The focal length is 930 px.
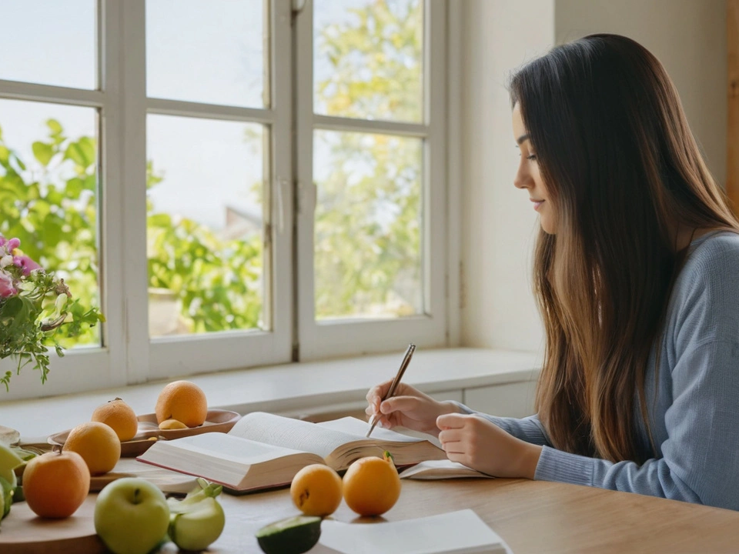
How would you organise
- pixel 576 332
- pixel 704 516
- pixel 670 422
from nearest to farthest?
pixel 704 516, pixel 670 422, pixel 576 332

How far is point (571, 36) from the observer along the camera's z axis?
2.60m

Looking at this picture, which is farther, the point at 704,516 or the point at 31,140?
the point at 31,140

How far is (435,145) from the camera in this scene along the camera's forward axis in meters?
2.87

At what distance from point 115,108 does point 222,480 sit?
4.18 ft

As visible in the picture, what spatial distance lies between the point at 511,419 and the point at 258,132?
1228 millimetres

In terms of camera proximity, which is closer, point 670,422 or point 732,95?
point 670,422

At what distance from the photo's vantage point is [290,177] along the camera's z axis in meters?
2.55

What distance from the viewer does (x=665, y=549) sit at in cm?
93

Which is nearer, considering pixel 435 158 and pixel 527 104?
pixel 527 104

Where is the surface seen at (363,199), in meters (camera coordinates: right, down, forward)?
(-0.02, -0.23, 2.74)

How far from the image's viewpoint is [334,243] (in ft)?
8.75

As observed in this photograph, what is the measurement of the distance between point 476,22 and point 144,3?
1.05 metres

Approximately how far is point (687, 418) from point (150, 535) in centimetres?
72

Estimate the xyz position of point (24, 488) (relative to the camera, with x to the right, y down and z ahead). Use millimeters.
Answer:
(-372, 228, 1025)

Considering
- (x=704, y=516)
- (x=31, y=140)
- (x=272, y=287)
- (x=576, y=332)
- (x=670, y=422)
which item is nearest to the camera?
(x=704, y=516)

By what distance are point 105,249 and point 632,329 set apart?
4.30 ft

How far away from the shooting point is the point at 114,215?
2.22 meters

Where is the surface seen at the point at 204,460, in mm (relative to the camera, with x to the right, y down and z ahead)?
(-221, 246, 1259)

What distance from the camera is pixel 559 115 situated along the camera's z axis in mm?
1437

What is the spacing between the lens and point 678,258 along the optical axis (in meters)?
1.39

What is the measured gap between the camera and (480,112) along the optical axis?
284 centimetres

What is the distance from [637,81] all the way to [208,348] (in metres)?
1.38
